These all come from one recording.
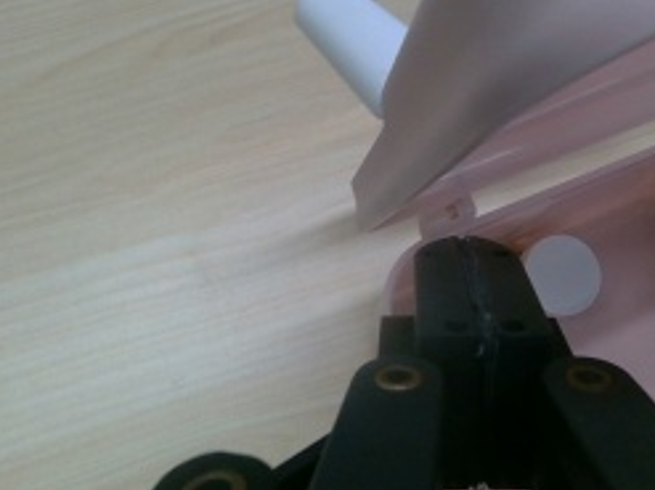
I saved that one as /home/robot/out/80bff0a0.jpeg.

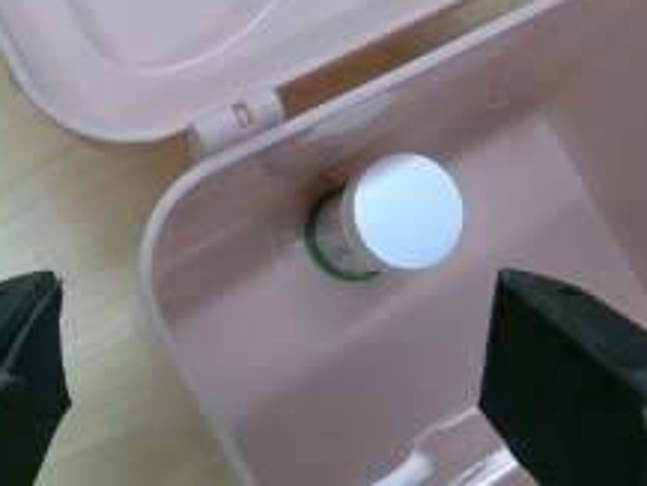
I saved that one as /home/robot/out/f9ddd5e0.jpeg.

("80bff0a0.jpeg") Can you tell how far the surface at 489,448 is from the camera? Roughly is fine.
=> Approximately 8cm
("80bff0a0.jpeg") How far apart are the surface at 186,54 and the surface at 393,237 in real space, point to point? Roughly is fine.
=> Approximately 16cm
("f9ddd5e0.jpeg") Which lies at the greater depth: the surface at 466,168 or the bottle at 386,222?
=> The surface at 466,168
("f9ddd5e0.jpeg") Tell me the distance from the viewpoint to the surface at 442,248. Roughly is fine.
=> Approximately 23cm
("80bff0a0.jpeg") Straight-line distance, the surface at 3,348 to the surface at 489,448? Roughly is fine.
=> Approximately 30cm
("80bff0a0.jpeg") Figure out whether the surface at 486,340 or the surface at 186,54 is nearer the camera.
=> The surface at 486,340
